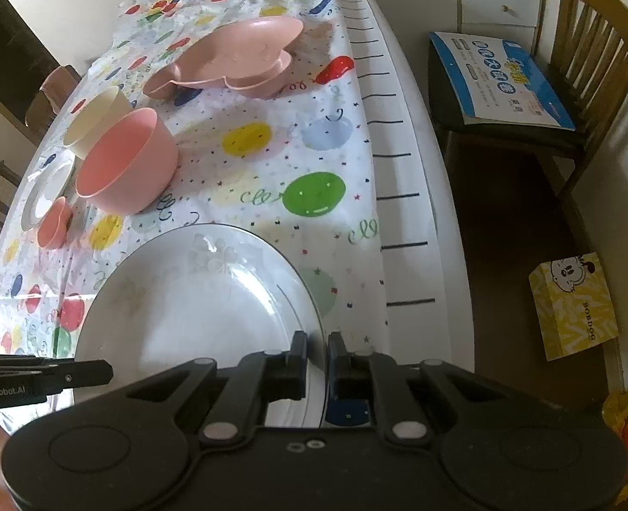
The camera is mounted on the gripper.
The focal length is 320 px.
What's the camera depth reading for the point at <233, 233>? [metres] Answer: 0.18
Give the 3D distance separating the point at <506, 28> and the point at <119, 78>. [metres] Answer: 1.09
What depth does the camera see the point at <506, 28> at? [metres] Answer: 0.69
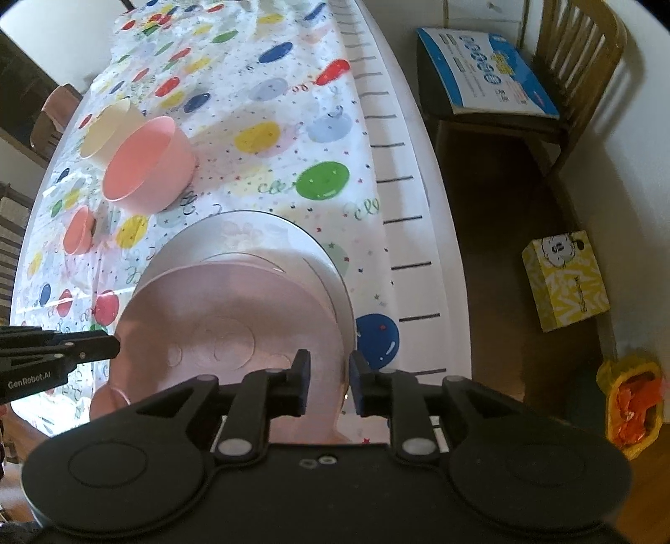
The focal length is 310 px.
What's the camera depth reading for the point at <444, 83>? [metres] Answer: 0.62
Give the 3D distance separating the point at <571, 376> and the point at <276, 280>. [metres] Answer: 1.06
What depth does the camera see the point at <276, 280> at? [metres] Answer: 0.17
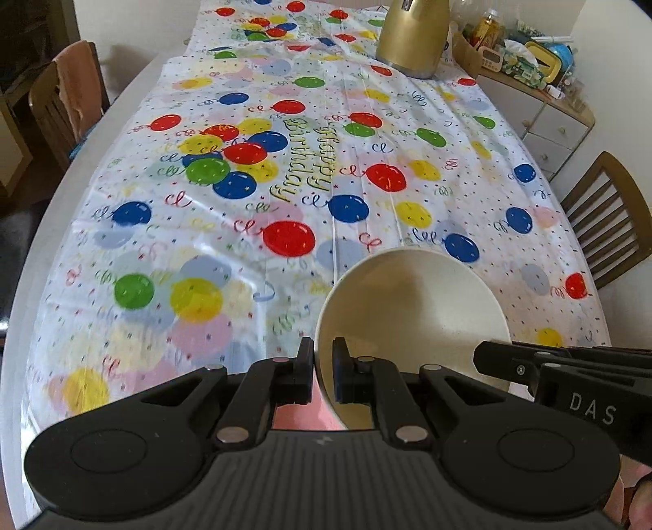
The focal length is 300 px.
What's the camera depth reading for the point at <126, 199>? [metres] Answer: 0.30
Give the 3D distance separating the point at <121, 183> and the point at <110, 281>. [metres] Answer: 0.14
What depth does the camera see the point at <214, 219> at? [metres] Answer: 0.30
